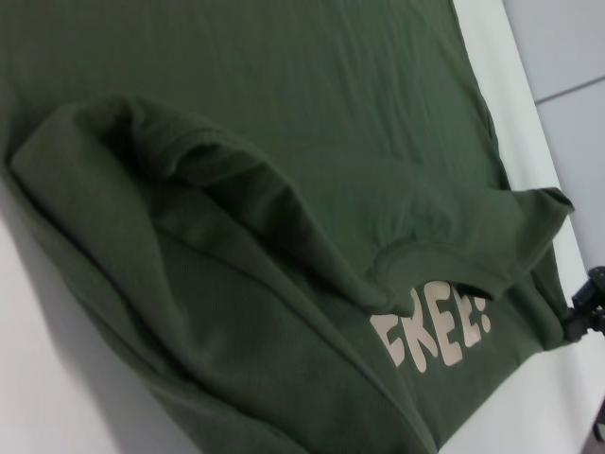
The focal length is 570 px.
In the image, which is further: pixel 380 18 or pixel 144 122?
pixel 380 18

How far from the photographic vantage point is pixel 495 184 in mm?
550

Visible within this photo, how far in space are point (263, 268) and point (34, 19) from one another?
0.12m

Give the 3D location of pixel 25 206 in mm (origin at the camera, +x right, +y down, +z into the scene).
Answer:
(-75, -7, 162)

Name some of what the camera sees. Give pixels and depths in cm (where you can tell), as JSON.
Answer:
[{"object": "tabletop", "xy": [47, 379], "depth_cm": 15.6}, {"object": "shirt", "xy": [237, 237]}]

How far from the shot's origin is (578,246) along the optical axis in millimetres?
808

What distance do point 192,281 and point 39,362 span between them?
6.0 cm

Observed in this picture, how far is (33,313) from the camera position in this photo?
0.16 metres

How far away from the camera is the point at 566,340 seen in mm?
560

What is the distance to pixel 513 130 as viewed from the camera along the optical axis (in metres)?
0.68

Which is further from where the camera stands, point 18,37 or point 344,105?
point 344,105

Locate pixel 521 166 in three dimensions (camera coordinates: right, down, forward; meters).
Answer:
(0.257, -0.073, 0.662)

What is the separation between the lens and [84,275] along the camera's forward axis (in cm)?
16.8

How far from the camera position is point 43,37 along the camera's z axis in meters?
0.18

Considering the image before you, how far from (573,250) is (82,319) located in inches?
29.13

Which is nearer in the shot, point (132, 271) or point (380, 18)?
point (132, 271)

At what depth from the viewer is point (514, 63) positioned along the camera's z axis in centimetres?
79.1

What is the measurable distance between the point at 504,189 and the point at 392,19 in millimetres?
215
